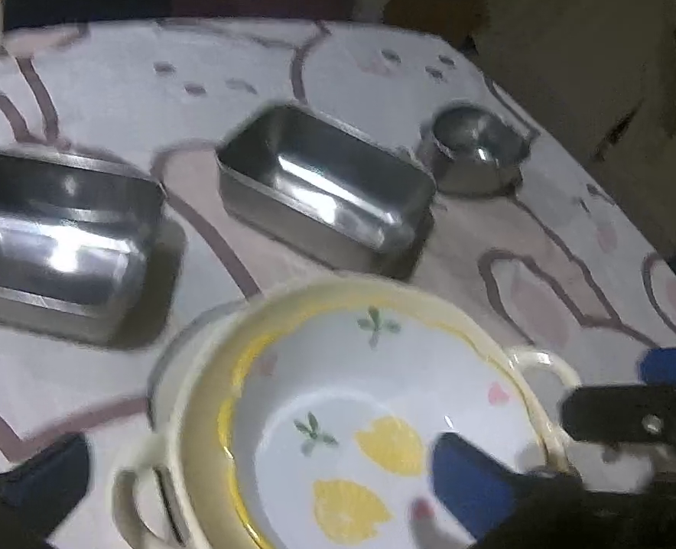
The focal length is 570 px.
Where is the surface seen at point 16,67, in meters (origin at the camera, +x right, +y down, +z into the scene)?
(-0.276, -0.189, 0.423)

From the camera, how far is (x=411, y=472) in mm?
256

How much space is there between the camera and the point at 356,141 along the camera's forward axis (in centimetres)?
40.9

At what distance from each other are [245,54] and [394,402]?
1.315ft

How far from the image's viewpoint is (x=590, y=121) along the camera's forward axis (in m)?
2.452

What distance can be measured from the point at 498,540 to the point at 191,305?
267 millimetres

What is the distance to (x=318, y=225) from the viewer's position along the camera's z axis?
1.118 feet

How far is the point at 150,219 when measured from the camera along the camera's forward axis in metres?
0.316

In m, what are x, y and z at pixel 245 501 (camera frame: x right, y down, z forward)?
(-0.033, 0.084, 0.199)

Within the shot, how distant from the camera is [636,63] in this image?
2161 millimetres

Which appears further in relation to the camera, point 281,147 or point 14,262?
point 281,147

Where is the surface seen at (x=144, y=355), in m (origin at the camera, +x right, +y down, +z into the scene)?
(-0.102, 0.042, 0.288)

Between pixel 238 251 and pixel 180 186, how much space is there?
0.224 feet

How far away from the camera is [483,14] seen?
2841 mm

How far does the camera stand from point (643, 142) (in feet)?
7.299

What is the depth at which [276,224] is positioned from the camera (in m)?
0.361

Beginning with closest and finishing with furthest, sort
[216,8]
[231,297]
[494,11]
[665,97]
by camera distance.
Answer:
[231,297] < [216,8] < [665,97] < [494,11]

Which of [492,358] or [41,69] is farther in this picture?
[41,69]

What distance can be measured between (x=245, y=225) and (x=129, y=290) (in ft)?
0.405

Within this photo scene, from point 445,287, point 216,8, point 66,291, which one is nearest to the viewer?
point 66,291

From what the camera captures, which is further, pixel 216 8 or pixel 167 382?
pixel 216 8

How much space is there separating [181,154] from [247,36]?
233 millimetres

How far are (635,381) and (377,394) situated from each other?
24.9cm
